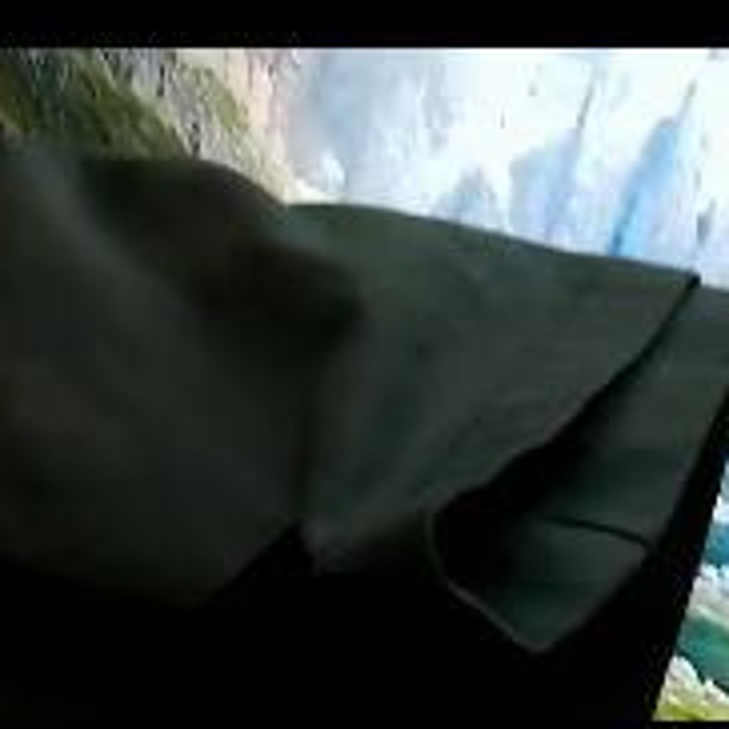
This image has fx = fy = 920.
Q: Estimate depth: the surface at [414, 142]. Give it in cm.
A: Approx. 28.6 cm
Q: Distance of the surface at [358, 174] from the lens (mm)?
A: Approx. 291 mm
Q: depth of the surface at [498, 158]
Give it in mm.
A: Approx. 278 mm
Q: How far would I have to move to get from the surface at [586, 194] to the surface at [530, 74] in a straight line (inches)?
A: Approx. 1.5 in
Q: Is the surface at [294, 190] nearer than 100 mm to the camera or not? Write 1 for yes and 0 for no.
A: 0
